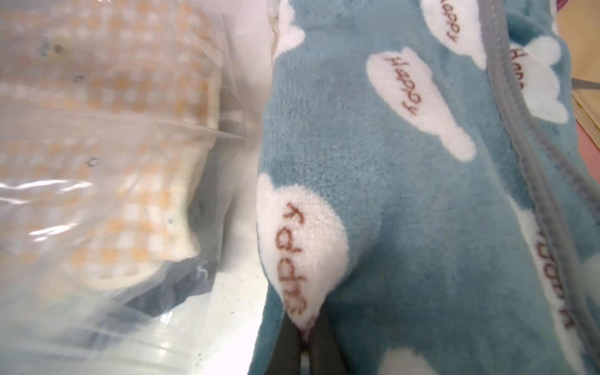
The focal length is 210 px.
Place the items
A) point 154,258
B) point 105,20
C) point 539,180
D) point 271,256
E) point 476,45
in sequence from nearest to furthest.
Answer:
point 271,256, point 539,180, point 476,45, point 154,258, point 105,20

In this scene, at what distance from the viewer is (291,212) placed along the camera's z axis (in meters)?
0.092

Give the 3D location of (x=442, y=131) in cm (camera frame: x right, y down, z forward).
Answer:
(7.4, -2.6, 11.0)

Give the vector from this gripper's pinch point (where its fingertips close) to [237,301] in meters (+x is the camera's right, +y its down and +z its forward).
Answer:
(-0.064, 0.058, 0.115)

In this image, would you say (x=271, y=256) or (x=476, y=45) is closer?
(x=271, y=256)

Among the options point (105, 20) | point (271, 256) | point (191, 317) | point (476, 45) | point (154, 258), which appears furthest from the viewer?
point (105, 20)

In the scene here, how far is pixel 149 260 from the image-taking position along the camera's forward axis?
0.170 meters

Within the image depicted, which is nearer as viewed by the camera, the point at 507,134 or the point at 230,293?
the point at 507,134

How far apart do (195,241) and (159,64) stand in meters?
0.184

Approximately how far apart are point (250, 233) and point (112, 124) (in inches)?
6.69

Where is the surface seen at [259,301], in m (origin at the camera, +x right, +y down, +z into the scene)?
(-0.041, 0.108, 0.209)

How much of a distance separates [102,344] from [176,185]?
0.581 feet

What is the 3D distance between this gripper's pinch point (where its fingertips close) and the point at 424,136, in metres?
0.097

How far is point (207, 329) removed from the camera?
0.206 metres

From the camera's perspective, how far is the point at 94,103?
0.707 ft

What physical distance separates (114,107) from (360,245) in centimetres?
26.7

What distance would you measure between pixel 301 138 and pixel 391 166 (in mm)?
44

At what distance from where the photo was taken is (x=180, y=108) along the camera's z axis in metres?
0.208

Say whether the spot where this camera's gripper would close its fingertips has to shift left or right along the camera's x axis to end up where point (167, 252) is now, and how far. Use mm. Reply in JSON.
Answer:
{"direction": "left", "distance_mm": 106}

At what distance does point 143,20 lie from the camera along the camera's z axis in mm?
235

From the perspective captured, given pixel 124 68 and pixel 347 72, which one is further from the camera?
pixel 124 68

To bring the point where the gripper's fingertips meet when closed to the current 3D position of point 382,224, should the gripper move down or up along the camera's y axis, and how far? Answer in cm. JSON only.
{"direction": "up", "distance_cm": 3.4}

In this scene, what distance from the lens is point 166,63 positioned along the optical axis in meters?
0.224

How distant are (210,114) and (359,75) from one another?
0.155m

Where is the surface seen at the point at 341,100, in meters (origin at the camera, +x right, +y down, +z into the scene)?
(0.020, -0.040, 0.106)

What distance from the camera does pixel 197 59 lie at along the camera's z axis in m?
0.228

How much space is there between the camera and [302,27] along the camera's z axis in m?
0.128
